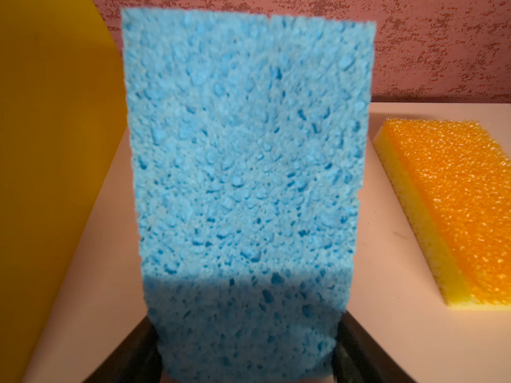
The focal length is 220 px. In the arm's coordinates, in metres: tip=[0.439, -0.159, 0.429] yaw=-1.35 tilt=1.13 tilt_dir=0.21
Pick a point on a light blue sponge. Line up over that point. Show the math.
Light blue sponge: pixel (241, 166)
Going straight down, the gripper lands at: (247, 311)
Gap right in the image ≈ -0.003 m
Gap up in the image ≈ 0.026 m
Image right, in the arm's axes = (cos(yaw), sin(yaw)) = (cos(-1.35), sin(-1.35)) = (0.219, -0.976)
Image up, in the arm's axes = (-sin(yaw), cos(yaw)) = (0.976, 0.219)
Move = gap right × image right + gap up × image up = -0.003 × (0.219, -0.976) + 0.026 × (0.976, 0.219) = (0.025, 0.009) m
New position = tip + move = (0.439, -0.159) + (0.025, 0.009) = (0.464, -0.150) m
Length of the move = √(0.025² + 0.009²) = 0.027 m
Lined up to begin with (within 0.02 m)? 0.027 ≥ 0.02, so no
